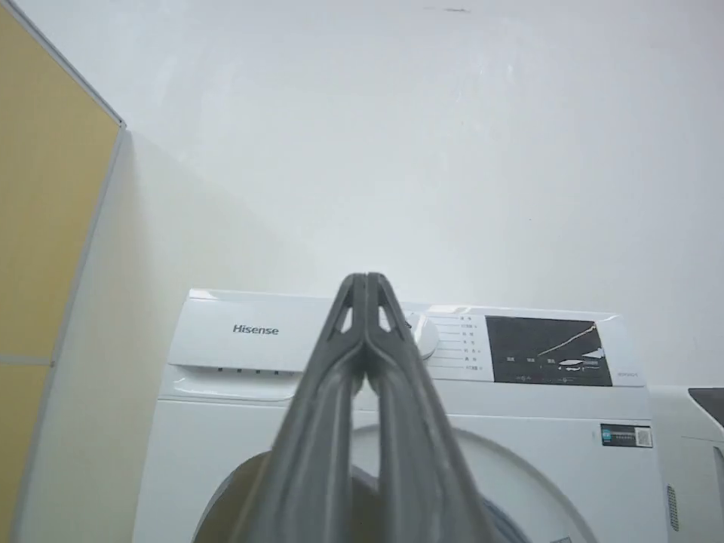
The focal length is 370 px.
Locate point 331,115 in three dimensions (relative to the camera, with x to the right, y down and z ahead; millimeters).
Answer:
(-91, -450, 1047)

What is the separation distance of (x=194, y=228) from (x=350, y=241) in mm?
408

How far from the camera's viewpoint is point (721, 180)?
938mm

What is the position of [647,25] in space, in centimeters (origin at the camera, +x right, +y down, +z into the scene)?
(90.8, -78.5, 108.3)

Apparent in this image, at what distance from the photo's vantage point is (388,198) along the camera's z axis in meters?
0.978

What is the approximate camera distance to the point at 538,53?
1.071m

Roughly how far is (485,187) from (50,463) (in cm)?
125.4

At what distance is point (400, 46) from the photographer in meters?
1.098

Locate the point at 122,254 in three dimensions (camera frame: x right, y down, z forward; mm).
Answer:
(-621, -43, 952)

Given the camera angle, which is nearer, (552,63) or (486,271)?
(486,271)

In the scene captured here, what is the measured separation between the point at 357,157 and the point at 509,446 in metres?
0.805

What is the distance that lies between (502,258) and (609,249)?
27.7 cm

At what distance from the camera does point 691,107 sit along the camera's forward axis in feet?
3.289

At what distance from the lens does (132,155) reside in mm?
1017

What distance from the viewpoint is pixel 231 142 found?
1.027 meters

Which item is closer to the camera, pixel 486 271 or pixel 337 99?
pixel 486 271

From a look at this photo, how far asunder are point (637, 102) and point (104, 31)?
1.649 m

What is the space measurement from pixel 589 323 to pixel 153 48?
1369mm

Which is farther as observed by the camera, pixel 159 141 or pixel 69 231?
pixel 159 141

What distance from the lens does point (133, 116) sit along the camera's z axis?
1.048m

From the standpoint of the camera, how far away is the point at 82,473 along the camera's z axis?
2.767 ft
